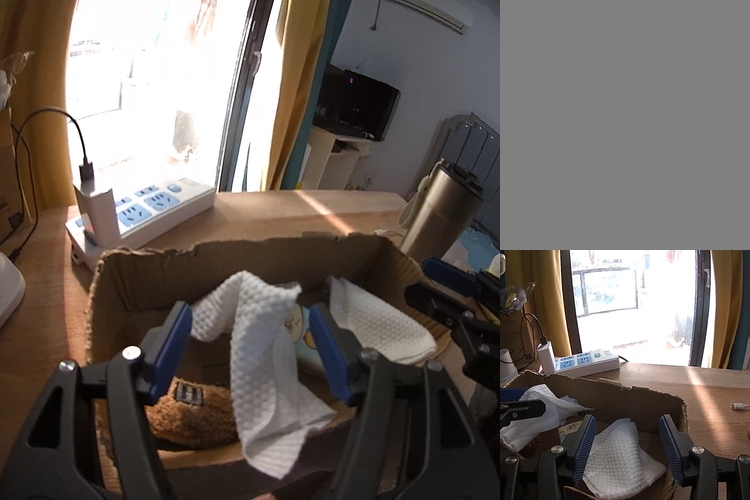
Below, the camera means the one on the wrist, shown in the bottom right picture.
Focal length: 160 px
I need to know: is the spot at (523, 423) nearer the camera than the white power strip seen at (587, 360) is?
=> Yes
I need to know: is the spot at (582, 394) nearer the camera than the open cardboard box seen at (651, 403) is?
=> No
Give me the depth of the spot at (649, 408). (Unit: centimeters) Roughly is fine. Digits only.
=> 19
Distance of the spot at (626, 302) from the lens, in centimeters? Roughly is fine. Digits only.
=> 130
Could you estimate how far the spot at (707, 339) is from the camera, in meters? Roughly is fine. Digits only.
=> 1.04
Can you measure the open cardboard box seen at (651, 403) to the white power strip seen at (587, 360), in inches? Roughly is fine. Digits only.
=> 9
